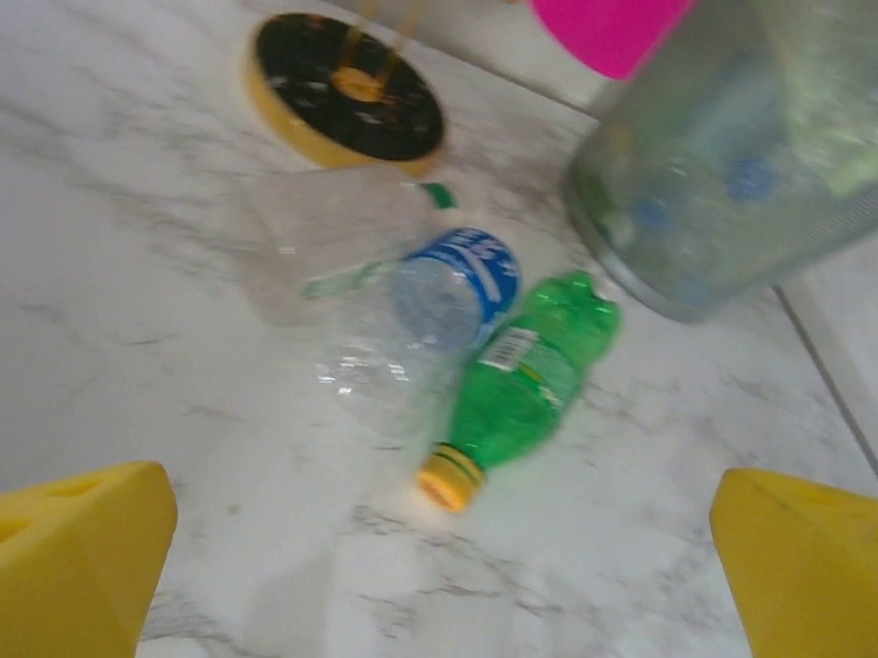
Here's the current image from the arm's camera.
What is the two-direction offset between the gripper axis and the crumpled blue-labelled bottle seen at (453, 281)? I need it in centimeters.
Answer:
Right 0.4 cm, then down 4.5 cm.
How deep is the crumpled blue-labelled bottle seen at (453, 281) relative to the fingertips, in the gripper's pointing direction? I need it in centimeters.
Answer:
18.7 cm.
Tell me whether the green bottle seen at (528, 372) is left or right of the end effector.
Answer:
Right.
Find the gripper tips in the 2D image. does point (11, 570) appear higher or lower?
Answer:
Lower.
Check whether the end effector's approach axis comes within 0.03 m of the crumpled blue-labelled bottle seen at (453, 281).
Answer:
No.
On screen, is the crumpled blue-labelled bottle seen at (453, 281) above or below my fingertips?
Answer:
Above.
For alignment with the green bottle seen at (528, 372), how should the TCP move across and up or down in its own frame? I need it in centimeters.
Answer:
Right 4.3 cm, then down 8.5 cm.
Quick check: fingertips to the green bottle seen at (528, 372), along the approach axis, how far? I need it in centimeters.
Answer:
16.3 cm.
